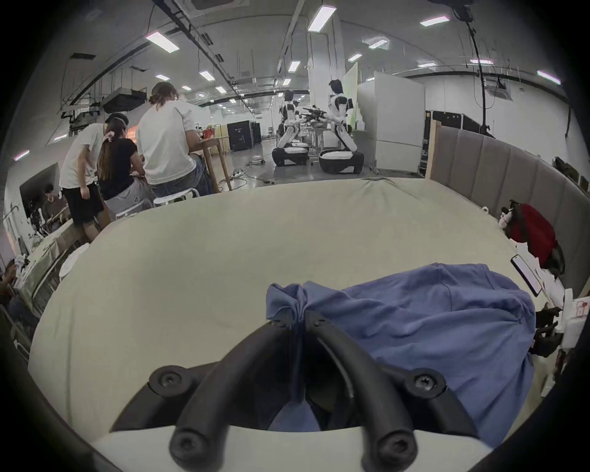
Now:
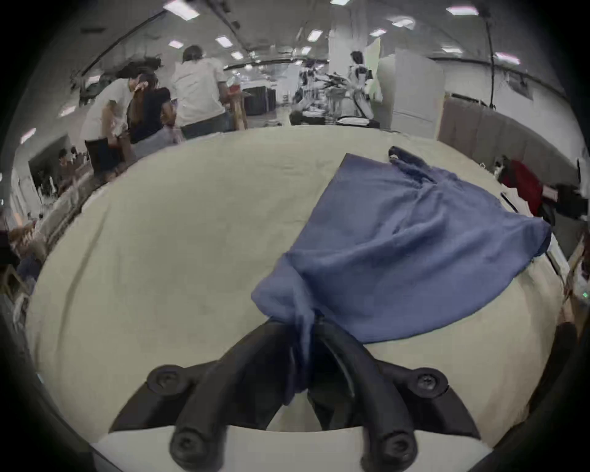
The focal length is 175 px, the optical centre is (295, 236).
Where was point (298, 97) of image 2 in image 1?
[280, 132]
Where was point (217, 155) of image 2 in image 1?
[164, 264]
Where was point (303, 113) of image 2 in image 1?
[285, 150]
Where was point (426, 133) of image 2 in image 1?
[412, 162]
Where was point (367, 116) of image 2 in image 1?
[350, 148]
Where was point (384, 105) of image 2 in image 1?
[366, 133]
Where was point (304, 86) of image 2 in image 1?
[285, 121]
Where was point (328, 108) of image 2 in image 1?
[311, 141]
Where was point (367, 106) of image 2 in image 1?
[350, 138]
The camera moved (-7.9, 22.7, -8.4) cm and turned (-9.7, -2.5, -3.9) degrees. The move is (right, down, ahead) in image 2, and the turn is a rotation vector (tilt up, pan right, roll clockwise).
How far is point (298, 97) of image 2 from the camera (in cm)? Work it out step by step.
Match in image 1: (280, 132)
Lens distortion: too large to triangulate
Depth by eye: about 294.8 cm
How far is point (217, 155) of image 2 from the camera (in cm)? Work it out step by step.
Match in image 1: (164, 264)
Lens distortion: too large to triangulate
Depth by eye: about 45.4 cm
